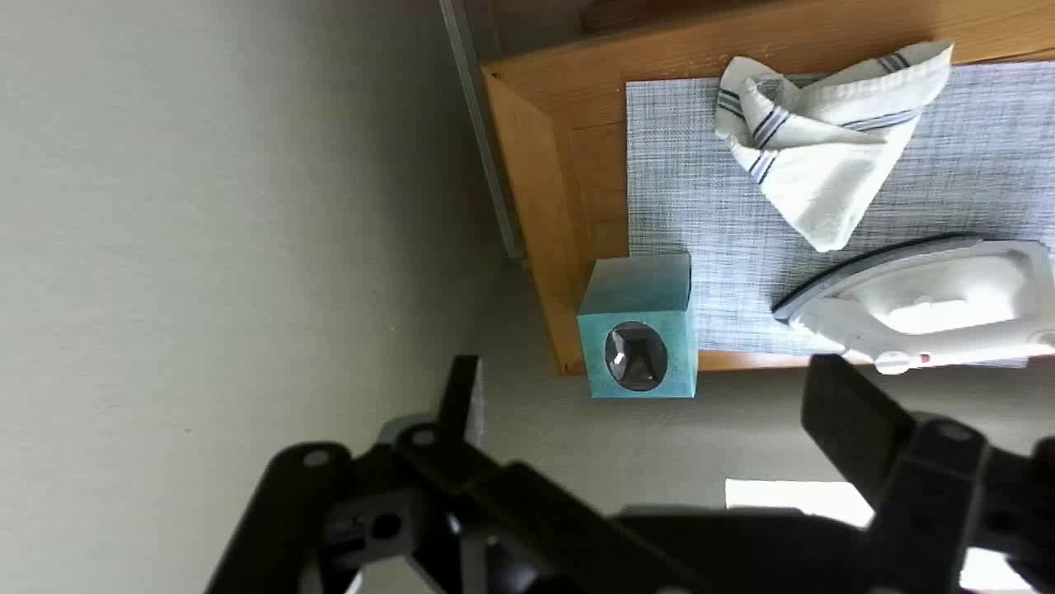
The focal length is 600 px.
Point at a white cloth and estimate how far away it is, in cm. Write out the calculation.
Location: (814, 137)
Opposite edges: (739, 57), (899, 156)
Size in the image = √((899 − 739)² + (156 − 57)²) = 188 px
True size ≈ 17.3 cm
Depth = focal length × true size / size in the image = 600 × 17.3 / 188 = 55.2 cm
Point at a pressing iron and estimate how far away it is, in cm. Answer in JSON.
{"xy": [943, 299], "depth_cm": 60.0}
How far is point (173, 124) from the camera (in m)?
0.555
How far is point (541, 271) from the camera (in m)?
0.771
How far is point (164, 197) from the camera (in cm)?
53.9
